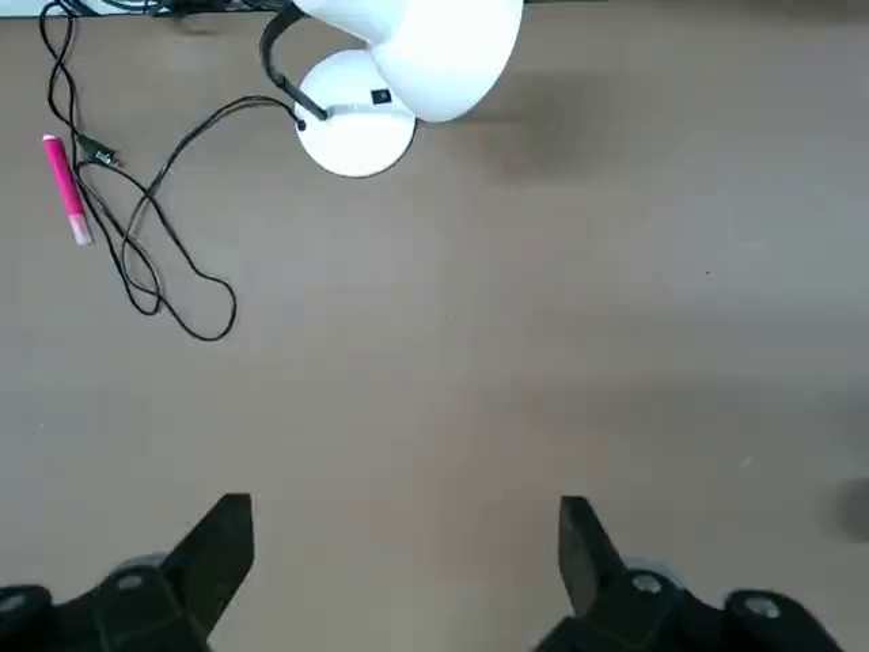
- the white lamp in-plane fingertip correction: right by 5 mm, up by 195 mm
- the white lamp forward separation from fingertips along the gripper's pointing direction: 182 mm
